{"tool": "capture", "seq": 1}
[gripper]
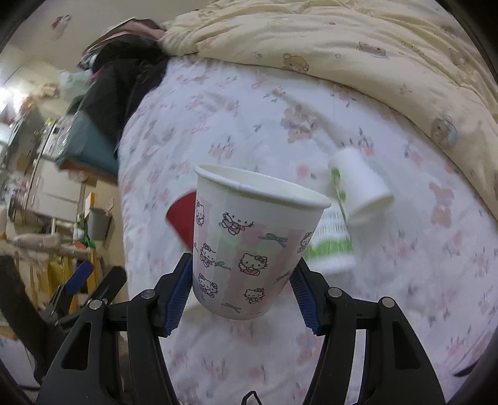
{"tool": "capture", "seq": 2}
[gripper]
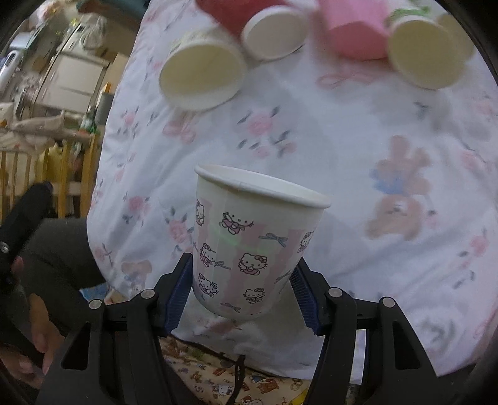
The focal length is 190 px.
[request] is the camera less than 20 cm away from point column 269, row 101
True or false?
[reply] true
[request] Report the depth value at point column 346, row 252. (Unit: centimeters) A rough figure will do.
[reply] roughly 11 cm
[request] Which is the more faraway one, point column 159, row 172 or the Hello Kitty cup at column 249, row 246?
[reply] point column 159, row 172
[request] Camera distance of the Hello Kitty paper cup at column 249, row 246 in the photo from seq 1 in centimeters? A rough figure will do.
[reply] roughly 8 cm
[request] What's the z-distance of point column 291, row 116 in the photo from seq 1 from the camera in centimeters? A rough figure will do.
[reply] roughly 31 cm
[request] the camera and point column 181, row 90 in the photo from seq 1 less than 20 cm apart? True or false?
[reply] false
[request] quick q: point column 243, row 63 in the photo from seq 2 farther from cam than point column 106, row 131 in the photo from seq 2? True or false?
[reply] false
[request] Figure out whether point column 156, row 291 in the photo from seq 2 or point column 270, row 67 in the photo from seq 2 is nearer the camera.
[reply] point column 156, row 291 in the photo from seq 2
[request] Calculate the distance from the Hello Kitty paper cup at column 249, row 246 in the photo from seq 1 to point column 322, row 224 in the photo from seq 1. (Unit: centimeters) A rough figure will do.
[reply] roughly 15 cm
